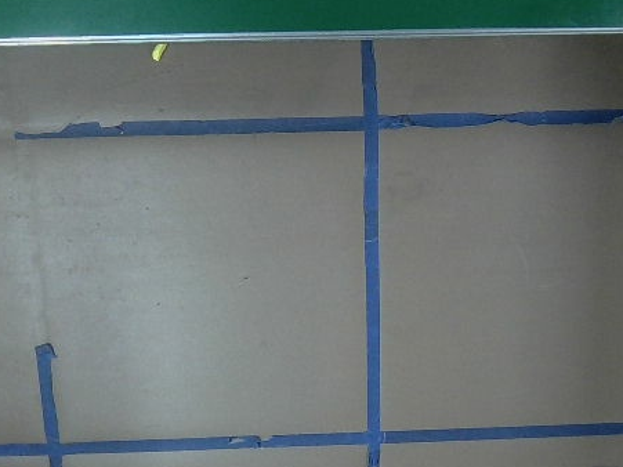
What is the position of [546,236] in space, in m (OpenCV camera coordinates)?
(0.176, 0.003, 0.470)

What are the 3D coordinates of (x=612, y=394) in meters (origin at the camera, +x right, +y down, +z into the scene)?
(0.237, 0.127, 0.488)

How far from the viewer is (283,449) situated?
0.50 metres

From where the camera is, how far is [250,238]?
0.47 m

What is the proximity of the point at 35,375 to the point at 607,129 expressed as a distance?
46.4 centimetres

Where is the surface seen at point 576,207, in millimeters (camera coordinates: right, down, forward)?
(197, -19, 467)

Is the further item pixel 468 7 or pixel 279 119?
pixel 279 119

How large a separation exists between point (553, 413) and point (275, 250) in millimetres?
253

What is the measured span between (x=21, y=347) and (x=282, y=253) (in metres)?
0.21

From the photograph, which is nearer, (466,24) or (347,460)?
(466,24)

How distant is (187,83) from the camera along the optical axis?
45.9cm

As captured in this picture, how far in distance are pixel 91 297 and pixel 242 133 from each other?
166mm

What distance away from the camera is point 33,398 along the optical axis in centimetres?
49.5

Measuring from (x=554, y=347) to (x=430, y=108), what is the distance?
207mm

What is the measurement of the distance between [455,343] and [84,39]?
0.33m

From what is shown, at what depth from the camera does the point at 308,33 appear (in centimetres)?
37.9

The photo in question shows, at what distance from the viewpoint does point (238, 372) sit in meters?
0.49

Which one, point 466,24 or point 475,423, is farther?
point 475,423

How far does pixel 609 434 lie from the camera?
1.617 ft

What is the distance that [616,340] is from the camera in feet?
1.58

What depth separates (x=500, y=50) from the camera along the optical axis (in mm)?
451
